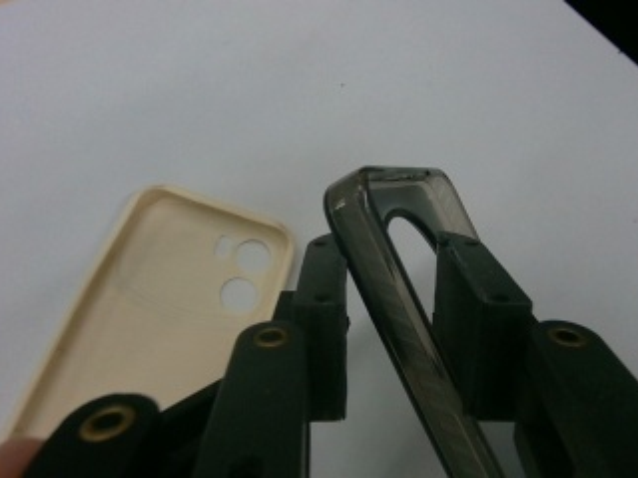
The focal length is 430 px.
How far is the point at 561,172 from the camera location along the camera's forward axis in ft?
0.910

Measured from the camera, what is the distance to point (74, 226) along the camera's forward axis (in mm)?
215

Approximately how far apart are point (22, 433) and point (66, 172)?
11.9cm

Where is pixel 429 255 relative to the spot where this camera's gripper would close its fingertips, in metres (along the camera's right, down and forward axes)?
(0.043, 0.002, 0.128)

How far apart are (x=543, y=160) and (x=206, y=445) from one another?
290mm

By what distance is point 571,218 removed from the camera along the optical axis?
266 millimetres

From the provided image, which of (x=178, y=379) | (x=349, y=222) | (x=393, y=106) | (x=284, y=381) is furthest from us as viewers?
(x=393, y=106)

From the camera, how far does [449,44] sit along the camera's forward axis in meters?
0.303

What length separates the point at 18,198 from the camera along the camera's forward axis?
216 millimetres

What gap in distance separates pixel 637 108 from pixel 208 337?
0.348 meters

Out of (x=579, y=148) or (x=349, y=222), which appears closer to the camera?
(x=349, y=222)

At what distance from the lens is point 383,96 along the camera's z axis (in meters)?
0.276

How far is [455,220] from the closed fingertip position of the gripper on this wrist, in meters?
0.026

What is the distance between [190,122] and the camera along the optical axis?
0.247 m

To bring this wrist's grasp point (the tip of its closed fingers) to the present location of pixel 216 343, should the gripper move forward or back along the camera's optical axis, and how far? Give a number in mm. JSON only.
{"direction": "forward", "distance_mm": 93}

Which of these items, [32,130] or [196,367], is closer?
[196,367]

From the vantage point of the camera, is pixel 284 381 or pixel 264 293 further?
pixel 264 293

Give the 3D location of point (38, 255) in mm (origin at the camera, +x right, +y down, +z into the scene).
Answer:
(-127, 8, 207)

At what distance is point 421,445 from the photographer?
0.665 feet

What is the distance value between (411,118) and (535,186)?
0.092 metres

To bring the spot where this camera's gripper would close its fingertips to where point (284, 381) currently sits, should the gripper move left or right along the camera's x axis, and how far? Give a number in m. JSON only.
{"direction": "left", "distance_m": 0.024}

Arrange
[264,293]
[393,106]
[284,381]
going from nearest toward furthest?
[284,381]
[264,293]
[393,106]

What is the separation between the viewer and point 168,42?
264mm

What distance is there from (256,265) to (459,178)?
0.136 m

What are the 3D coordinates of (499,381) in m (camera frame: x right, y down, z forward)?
(0.032, 0.026, 0.075)

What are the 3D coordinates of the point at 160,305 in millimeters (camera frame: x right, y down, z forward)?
(-73, 31, 207)

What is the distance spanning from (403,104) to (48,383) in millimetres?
239
